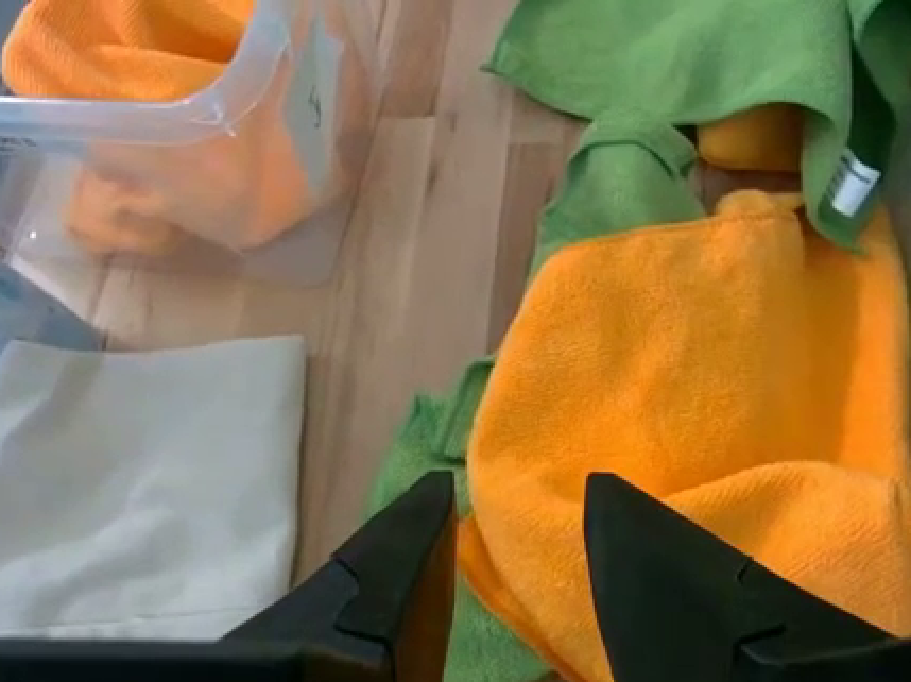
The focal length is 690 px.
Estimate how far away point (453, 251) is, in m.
0.37
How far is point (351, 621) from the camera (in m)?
0.06
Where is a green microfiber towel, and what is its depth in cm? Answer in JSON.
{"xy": [623, 192], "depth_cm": 30.7}
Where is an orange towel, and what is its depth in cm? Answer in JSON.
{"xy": [703, 362], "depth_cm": 27.3}
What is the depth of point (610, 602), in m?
0.09
